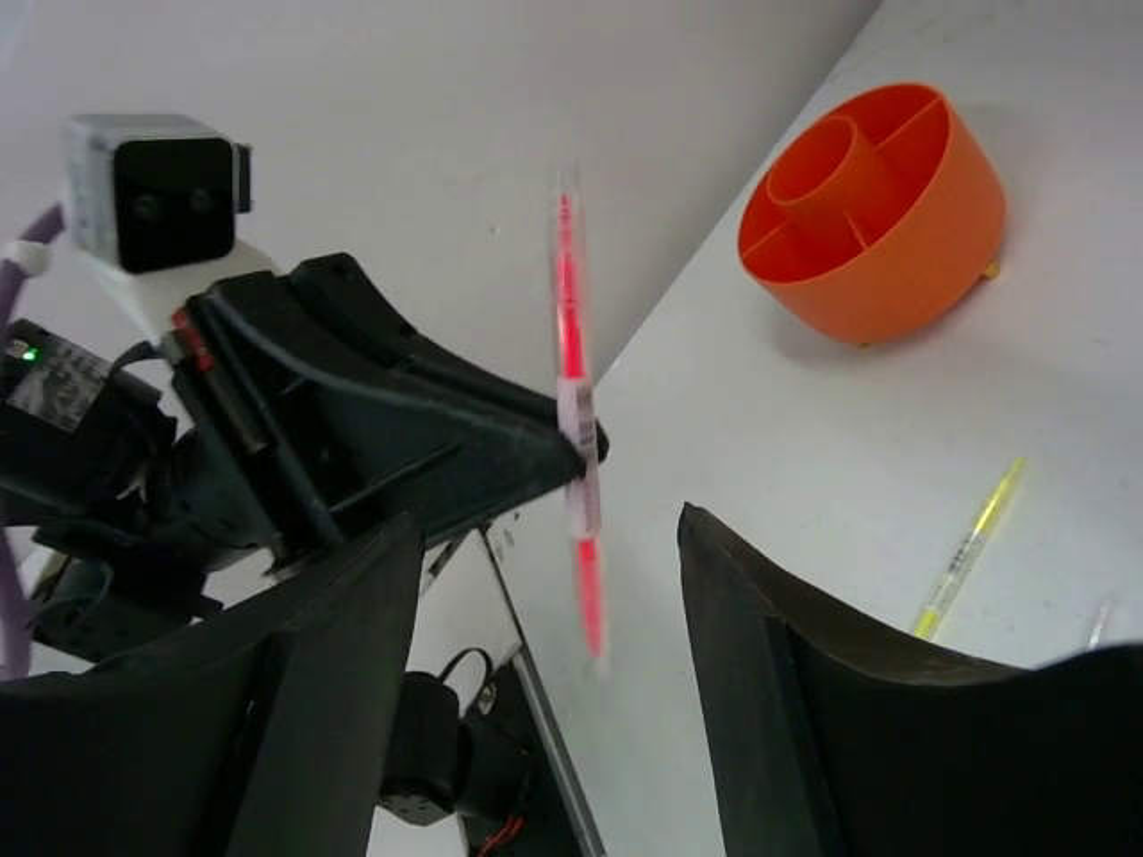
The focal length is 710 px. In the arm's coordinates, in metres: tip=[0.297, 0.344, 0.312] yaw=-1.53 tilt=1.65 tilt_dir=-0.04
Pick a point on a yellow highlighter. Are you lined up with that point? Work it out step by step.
Yellow highlighter: pixel (993, 507)
Spot straight below the gripper: (1074, 825)
Error right in the picture ~ 0.033 m (measured parallel to the ground, though from here the point appears left of the landing spot)
Error up in the picture ~ 0.143 m
Picture right, in the arm's axes = (cos(yaw), sin(yaw)) = (cos(-1.53), sin(-1.53)) = (0.041, -0.999)
Picture up, in the arm's axes = (-sin(yaw), cos(yaw)) = (0.999, 0.041)
Move = error right * picture right + error up * picture up = 0.033 * (0.041, -0.999) + 0.143 * (0.999, 0.041) = (0.144, -0.027) m
Goal = tip + move = (0.297, 0.344) + (0.144, -0.027) = (0.441, 0.317) m
Length of the move = sqrt(0.144**2 + (-0.027)**2) = 0.147 m
Lined up (within 0.02 m)? 0.147 >= 0.02, so no
